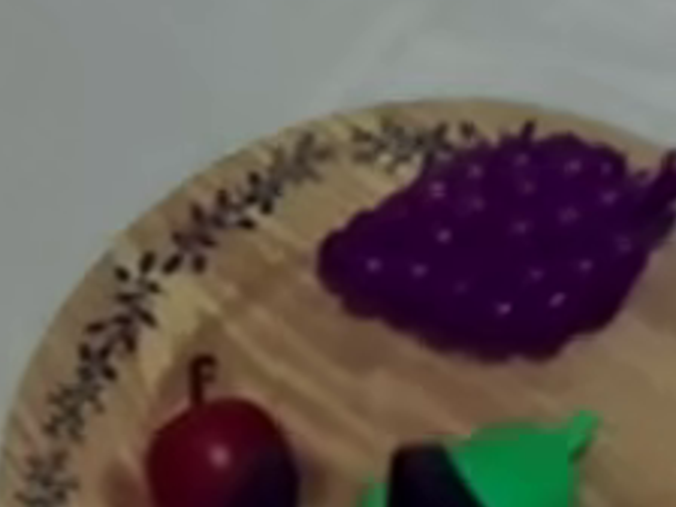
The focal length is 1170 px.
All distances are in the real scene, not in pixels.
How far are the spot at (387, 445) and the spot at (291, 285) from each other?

7.6 cm

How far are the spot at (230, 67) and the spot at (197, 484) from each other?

21.3 cm

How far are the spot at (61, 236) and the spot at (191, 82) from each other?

9.2 cm

